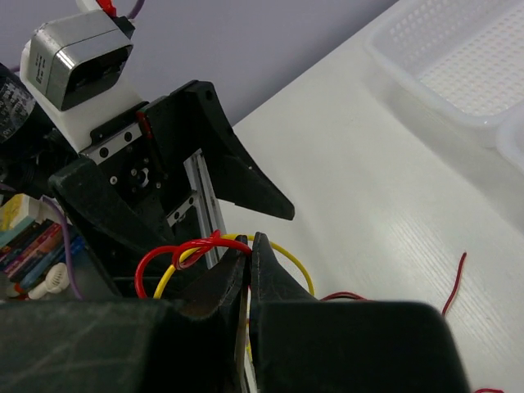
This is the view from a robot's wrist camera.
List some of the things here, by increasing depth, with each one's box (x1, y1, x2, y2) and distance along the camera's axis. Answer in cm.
1. white plastic basket: [366, 0, 524, 147], 48.5 cm
2. book: [0, 220, 52, 273], 75.3 cm
3. book: [4, 224, 61, 278], 76.7 cm
4. book: [10, 227, 63, 282], 77.6 cm
5. book: [20, 237, 84, 291], 77.9 cm

